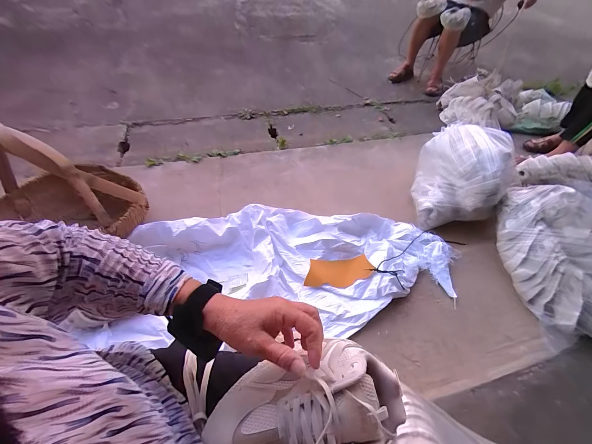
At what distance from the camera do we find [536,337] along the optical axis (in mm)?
828

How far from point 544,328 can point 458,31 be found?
1.883 meters

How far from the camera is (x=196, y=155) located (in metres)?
1.340

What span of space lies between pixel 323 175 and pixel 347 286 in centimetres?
58.6

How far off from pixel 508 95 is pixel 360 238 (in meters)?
1.917

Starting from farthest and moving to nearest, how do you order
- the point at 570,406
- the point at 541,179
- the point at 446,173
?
the point at 541,179, the point at 446,173, the point at 570,406

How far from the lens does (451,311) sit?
34.57 inches

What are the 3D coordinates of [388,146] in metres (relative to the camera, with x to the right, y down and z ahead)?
(0.521, -0.425, 1.465)

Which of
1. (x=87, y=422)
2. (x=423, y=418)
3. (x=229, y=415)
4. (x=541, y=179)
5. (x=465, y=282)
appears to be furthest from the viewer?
(x=541, y=179)

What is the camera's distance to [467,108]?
1591mm

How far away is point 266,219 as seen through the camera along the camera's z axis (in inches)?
38.50

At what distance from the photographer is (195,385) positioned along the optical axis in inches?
13.57

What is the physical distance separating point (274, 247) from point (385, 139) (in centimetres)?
103.7

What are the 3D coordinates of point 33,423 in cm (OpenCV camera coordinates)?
(-17.0, 13.0, 16.8)

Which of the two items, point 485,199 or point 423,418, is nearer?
point 423,418

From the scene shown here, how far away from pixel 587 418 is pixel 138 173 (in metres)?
1.748

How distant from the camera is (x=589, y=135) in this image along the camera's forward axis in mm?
1220

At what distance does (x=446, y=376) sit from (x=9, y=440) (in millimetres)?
906

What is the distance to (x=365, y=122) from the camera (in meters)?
1.693

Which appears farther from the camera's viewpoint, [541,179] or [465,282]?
[541,179]

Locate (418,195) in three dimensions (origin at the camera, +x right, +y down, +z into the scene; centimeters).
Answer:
(53.7, -11.6, 114.3)

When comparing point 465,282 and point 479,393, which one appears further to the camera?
point 465,282

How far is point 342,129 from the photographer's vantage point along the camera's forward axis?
5.463 ft
